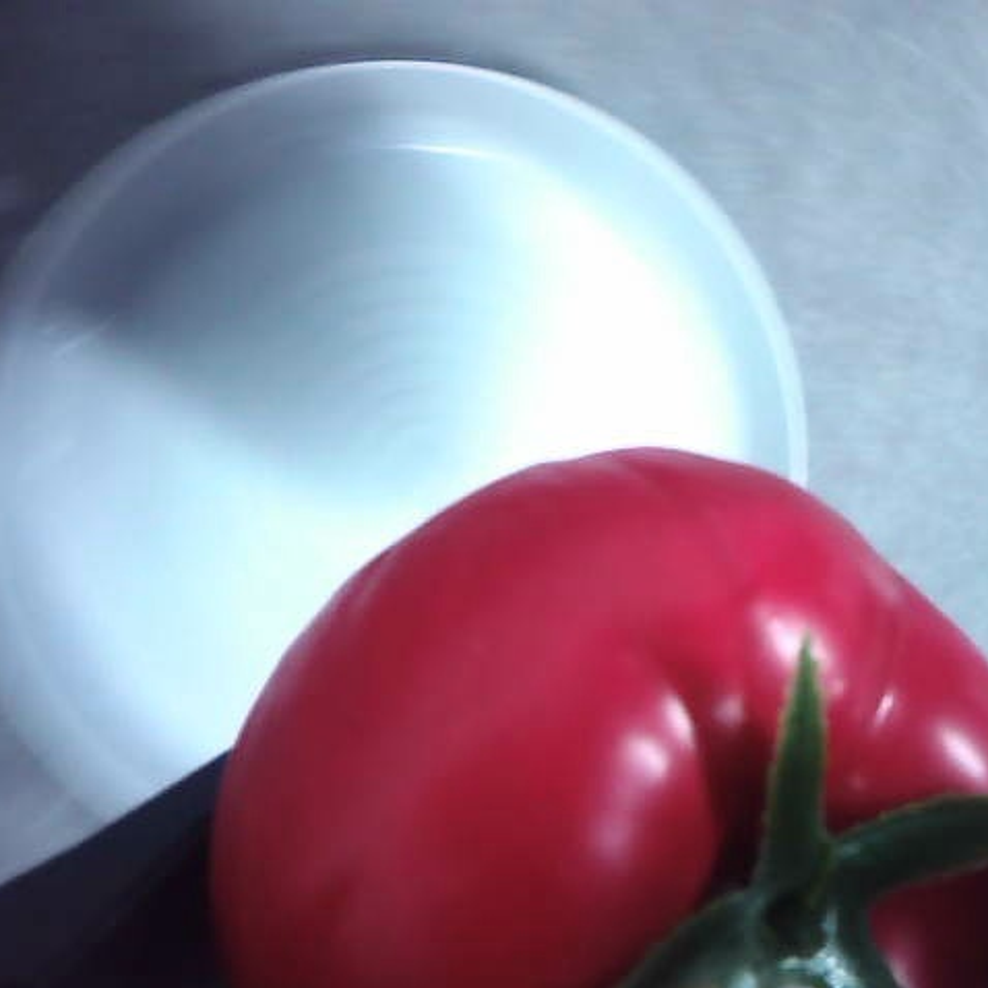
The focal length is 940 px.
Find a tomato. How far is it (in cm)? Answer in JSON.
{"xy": [499, 765], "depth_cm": 6.8}
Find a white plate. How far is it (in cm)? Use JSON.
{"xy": [360, 290], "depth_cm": 22.3}
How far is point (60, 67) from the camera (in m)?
0.20
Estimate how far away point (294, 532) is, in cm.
22.5
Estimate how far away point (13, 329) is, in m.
0.20
